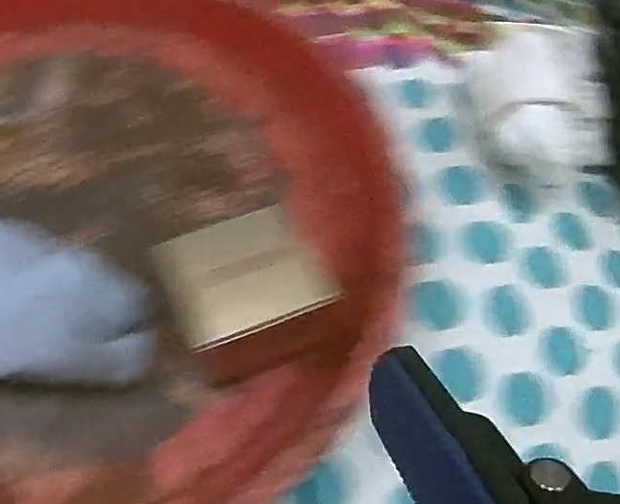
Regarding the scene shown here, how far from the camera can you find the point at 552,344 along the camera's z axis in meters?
0.250

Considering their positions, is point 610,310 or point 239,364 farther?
point 610,310

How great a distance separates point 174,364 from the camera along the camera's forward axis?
21.7 centimetres

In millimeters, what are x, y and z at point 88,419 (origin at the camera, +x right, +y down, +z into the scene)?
(-78, 63, 198)

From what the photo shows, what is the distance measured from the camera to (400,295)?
207 millimetres

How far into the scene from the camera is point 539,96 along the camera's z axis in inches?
10.68

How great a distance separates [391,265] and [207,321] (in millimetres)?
71

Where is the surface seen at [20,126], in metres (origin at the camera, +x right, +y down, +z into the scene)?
(-0.148, -0.064, 0.270)

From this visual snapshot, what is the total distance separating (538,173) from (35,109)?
262 mm

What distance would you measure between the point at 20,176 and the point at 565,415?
10.81 inches

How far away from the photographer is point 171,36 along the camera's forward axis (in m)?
0.324

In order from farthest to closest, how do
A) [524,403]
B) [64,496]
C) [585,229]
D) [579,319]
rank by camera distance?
1. [585,229]
2. [579,319]
3. [524,403]
4. [64,496]

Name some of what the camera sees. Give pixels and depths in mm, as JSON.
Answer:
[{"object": "tray", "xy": [330, 132], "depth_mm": 283}, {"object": "small box", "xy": [235, 284], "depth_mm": 191}, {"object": "sock", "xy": [27, 303], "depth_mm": 176}]

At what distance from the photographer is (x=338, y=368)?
21.0 centimetres

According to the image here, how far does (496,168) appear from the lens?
30.3 centimetres

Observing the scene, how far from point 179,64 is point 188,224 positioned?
112 mm

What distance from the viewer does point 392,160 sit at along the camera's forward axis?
0.243 meters

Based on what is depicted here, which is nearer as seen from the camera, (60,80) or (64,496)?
(64,496)
